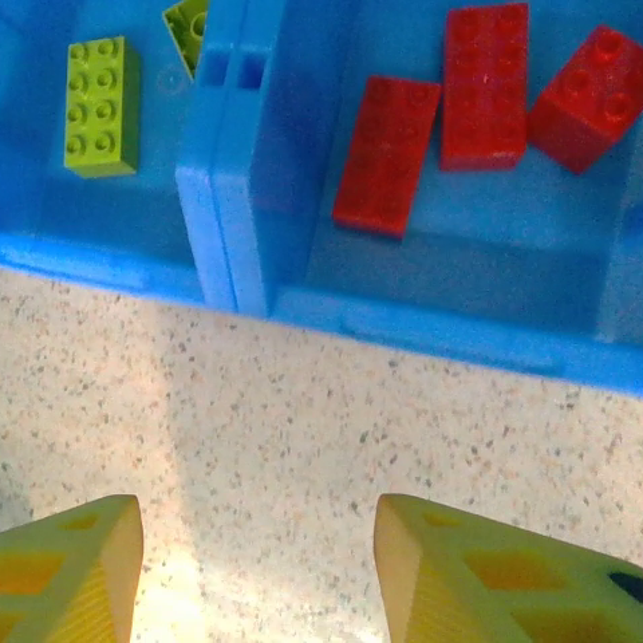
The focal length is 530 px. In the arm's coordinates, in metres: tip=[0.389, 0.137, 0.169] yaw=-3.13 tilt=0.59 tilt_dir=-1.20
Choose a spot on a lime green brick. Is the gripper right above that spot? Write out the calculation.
Lime green brick: at (103, 77)
Going straight down, the gripper lands at: (335, 430)
Error right in the image ≈ -0.105 m
Error up in the image ≈ 0.173 m
Image right, in the arm's axes = (cos(yaw), sin(yaw)) = (cos(-3.13), sin(-3.13)) = (-1.000, -0.012)
Image up, in the arm's axes = (-sin(yaw), cos(yaw)) = (0.012, -1.000)
Move = error right × image right + error up × image up = -0.105 × (-1.000, -0.012) + 0.173 × (0.012, -1.000) = (0.107, -0.172) m
New position = tip + move = (0.389, 0.137) + (0.107, -0.172) = (0.496, -0.035) m
Distance to move = √(0.107² + (-0.172)²) = 0.203 m
Lined up (within 0.02 m)? 0.203 ≥ 0.02, so no
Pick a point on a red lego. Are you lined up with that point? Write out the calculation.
Red lego: at (594, 99)
Going straight down, the gripper lands at: (335, 430)
Error right in the image ≈ 0.099 m
Error up in the image ≈ 0.123 m
Image right, in the arm's axes = (cos(yaw), sin(yaw)) = (cos(-3.13), sin(-3.13)) = (-1.000, -0.012)
Image up, in the arm's axes = (-sin(yaw), cos(yaw)) = (0.012, -1.000)
Move = error right × image right + error up × image up = 0.099 × (-1.000, -0.012) + 0.123 × (0.012, -1.000) = (-0.098, -0.124) m
New position = tip + move = (0.389, 0.137) + (-0.098, -0.124) = (0.291, 0.013) m
Distance to move = √((-0.098)² + (-0.124)²) = 0.158 m
Lined up (within 0.02 m)? 0.158 ≥ 0.02, so no
